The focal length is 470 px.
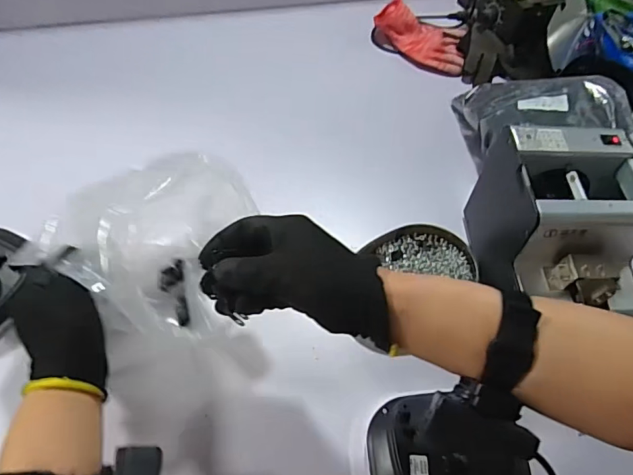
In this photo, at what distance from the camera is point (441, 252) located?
1.748ft

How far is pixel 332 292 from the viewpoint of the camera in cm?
31.9

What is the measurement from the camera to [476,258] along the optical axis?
521 millimetres

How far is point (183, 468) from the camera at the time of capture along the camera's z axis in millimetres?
399

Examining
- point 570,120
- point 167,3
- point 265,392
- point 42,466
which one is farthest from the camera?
point 167,3

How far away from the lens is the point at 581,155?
17.43 inches

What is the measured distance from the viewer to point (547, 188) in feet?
1.59

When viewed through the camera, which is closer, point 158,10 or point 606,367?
point 606,367

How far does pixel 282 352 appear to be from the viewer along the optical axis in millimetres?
463

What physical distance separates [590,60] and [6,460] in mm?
807

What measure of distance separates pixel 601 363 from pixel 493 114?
39.5 centimetres

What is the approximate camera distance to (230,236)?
14.32 inches

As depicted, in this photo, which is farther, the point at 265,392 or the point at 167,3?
the point at 167,3

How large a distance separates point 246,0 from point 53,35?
0.32 m

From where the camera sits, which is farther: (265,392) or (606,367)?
(265,392)

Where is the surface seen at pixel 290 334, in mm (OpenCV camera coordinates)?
(-26, 101, 471)

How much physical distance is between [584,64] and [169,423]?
0.71 m

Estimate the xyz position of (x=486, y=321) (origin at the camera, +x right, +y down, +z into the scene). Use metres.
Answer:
(0.112, 0.056, 0.295)

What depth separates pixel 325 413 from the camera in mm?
431

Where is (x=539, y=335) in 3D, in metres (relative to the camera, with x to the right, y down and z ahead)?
(0.144, 0.063, 0.286)

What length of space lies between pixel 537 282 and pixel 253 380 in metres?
0.29

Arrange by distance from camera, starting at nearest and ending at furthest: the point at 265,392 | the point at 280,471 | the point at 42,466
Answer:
the point at 42,466
the point at 280,471
the point at 265,392

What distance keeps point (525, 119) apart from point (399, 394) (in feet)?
1.21
